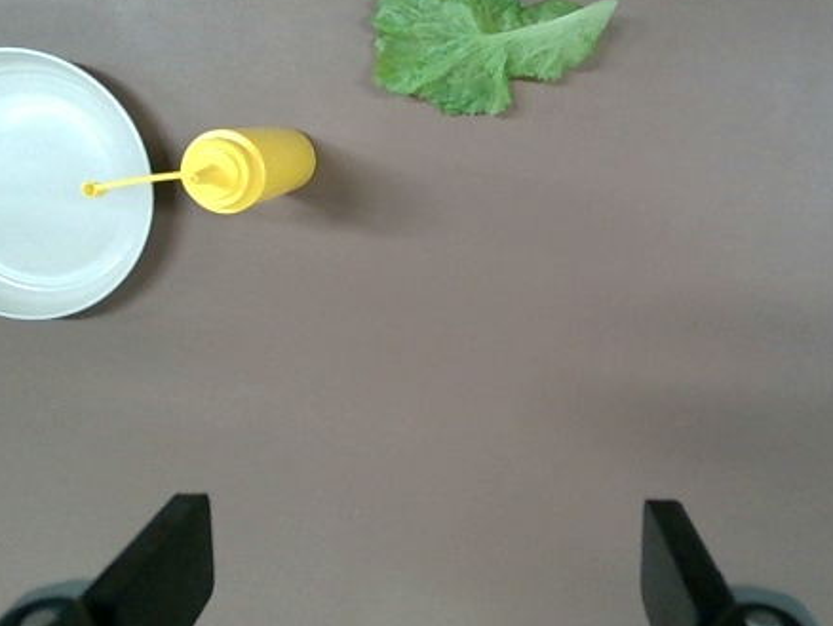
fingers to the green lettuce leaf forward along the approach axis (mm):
376
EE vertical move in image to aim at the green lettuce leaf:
up
